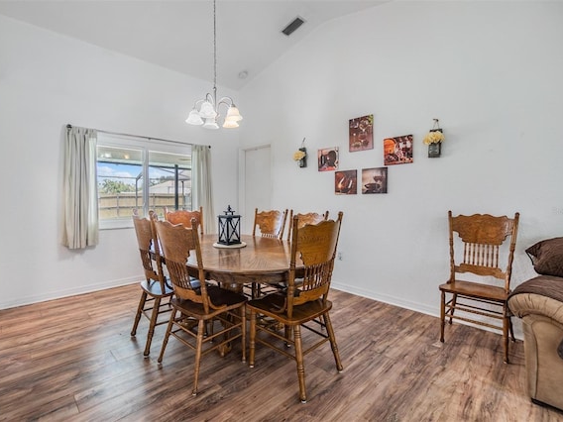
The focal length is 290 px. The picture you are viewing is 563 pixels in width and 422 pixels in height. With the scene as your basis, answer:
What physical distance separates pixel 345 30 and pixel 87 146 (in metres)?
3.54

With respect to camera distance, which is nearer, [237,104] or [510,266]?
[510,266]

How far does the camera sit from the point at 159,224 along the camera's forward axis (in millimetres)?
1850

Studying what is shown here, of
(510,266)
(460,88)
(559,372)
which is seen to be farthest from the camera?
(460,88)

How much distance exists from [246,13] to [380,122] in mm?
2067

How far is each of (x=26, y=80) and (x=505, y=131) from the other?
16.0 feet

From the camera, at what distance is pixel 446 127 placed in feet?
9.76

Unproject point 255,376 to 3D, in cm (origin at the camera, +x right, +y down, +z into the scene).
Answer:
(-18, 112, 196)

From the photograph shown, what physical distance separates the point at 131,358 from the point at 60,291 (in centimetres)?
197

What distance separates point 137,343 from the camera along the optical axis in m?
2.37

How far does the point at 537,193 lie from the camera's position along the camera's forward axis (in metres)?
2.53

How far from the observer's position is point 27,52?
310 cm

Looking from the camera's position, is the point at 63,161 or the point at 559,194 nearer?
the point at 559,194

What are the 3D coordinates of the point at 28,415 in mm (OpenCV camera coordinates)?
(-1409, 1138, 1562)

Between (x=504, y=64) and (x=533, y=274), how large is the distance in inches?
72.6

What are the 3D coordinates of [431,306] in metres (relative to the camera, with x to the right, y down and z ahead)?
(1.55, 0.99, 3.07)

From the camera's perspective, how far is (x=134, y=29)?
3.41 m

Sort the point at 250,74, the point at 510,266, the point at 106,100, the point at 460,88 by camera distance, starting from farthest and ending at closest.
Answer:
the point at 250,74 > the point at 106,100 > the point at 460,88 > the point at 510,266

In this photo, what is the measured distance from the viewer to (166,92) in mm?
4257

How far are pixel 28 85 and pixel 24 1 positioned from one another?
0.81 m

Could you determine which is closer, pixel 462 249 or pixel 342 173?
pixel 462 249

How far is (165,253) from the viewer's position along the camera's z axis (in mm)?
1903

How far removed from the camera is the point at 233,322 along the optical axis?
2.48 meters
